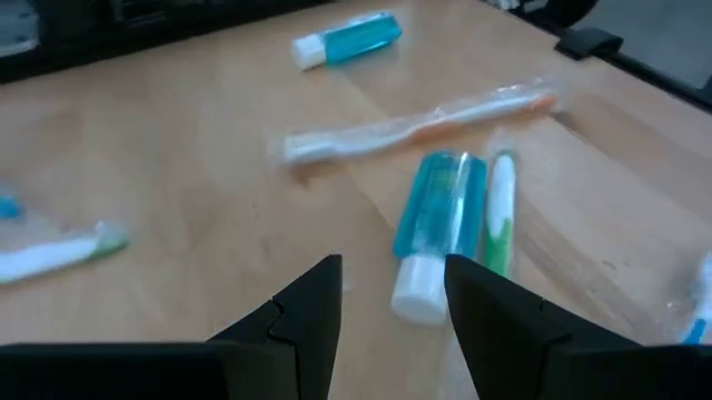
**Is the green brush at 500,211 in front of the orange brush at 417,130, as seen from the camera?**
yes

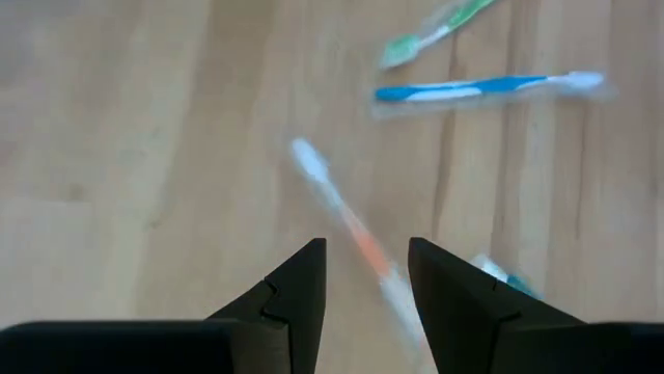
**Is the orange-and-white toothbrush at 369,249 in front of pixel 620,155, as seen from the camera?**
yes

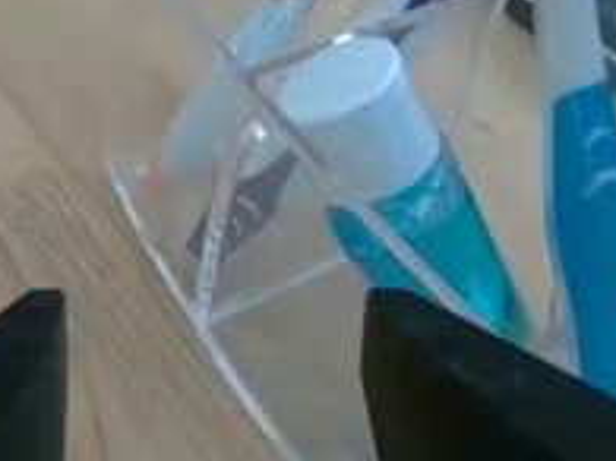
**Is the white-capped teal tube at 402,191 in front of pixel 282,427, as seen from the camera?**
yes

